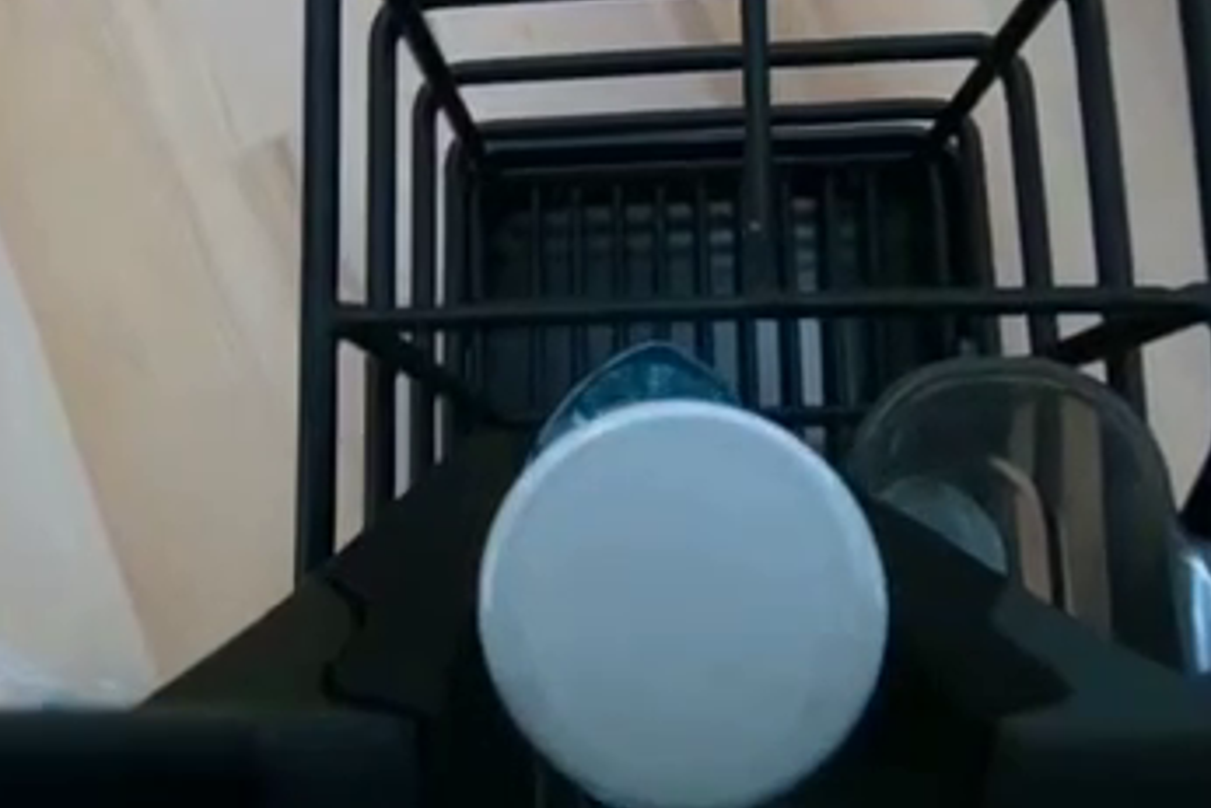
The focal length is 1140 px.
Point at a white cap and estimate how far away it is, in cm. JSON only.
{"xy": [684, 610], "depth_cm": 6.3}
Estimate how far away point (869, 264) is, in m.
0.18
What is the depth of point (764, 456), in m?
0.07
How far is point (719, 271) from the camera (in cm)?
18.1
